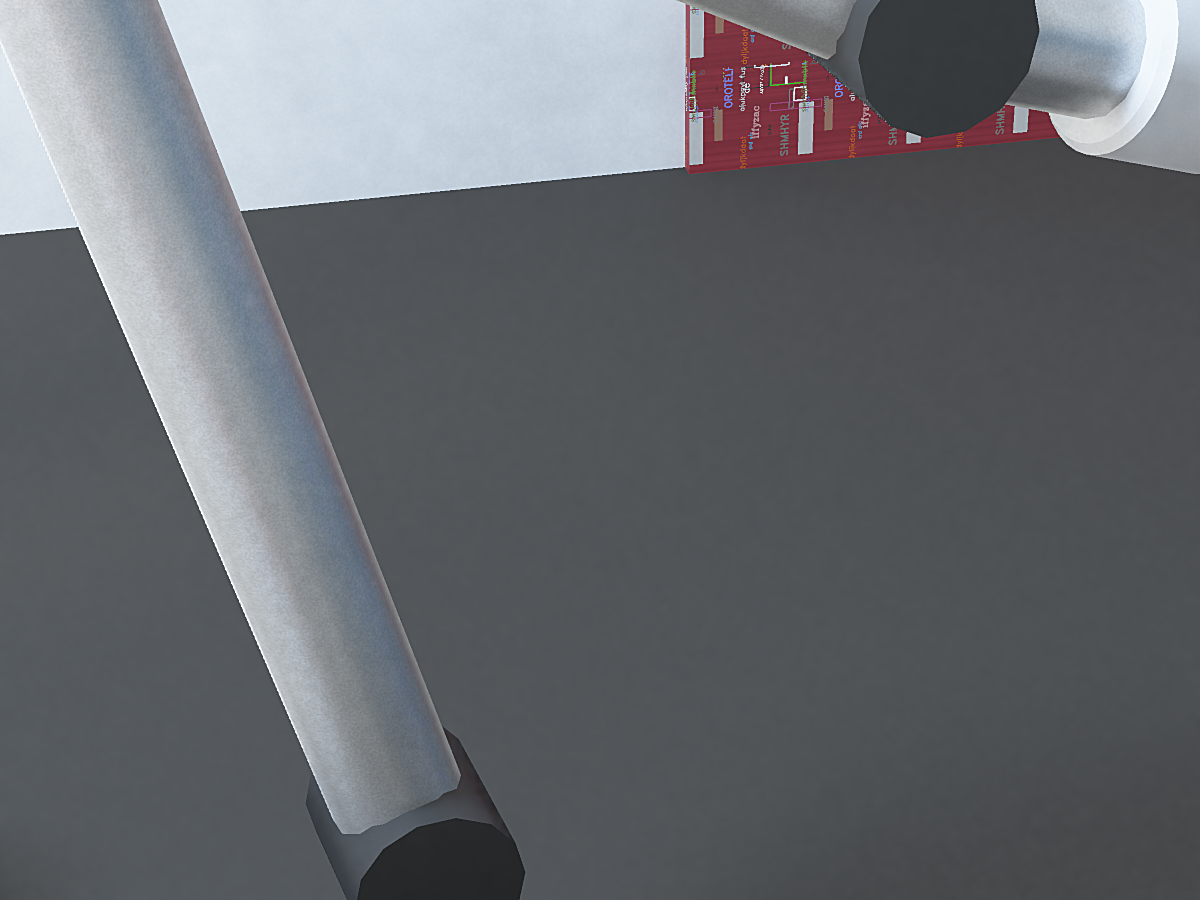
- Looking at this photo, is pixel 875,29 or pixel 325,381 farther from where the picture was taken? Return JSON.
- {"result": "pixel 325,381"}
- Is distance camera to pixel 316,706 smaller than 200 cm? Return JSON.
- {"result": true}
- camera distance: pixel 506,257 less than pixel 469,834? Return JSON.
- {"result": false}
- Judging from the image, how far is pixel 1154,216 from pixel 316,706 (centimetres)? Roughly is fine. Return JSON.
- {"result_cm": 85}
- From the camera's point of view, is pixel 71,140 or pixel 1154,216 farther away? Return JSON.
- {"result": "pixel 1154,216"}
